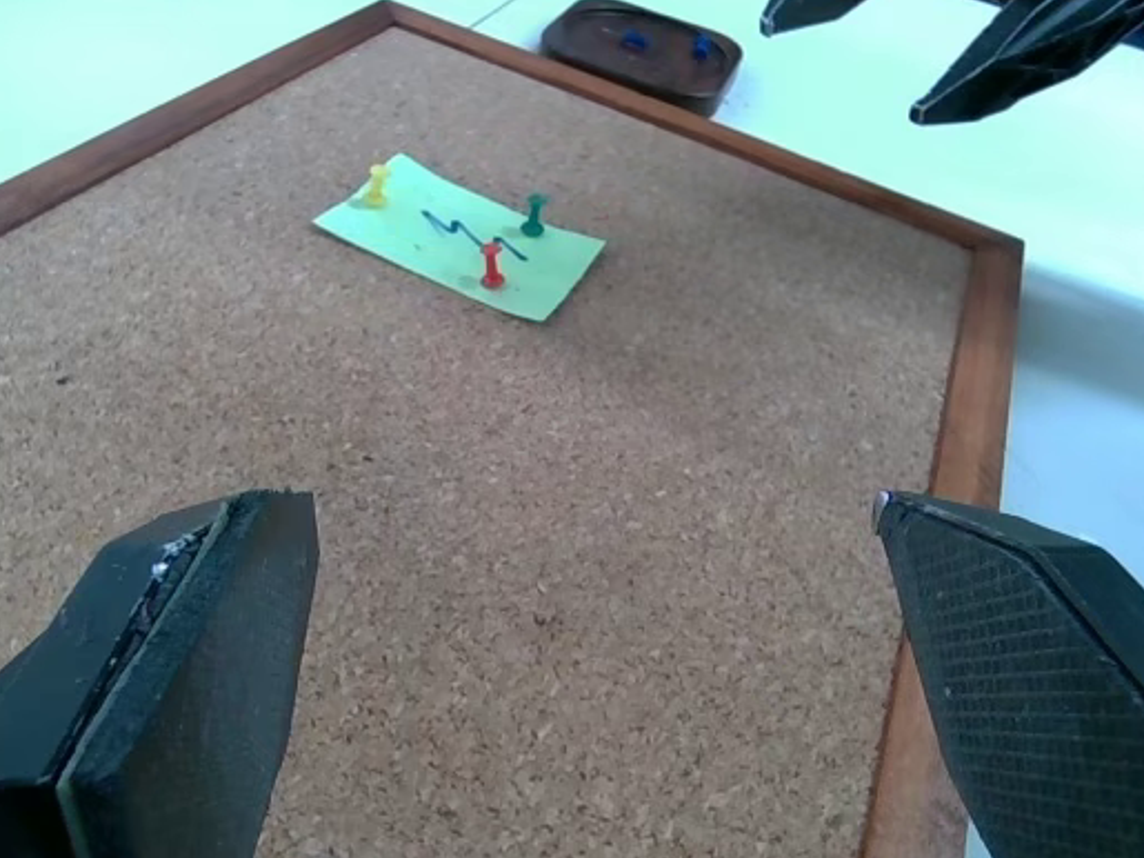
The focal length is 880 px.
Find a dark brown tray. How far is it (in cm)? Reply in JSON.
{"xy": [658, 87], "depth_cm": 38.9}
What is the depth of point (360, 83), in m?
0.346
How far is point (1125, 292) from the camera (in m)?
0.352
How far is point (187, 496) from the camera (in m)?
0.196
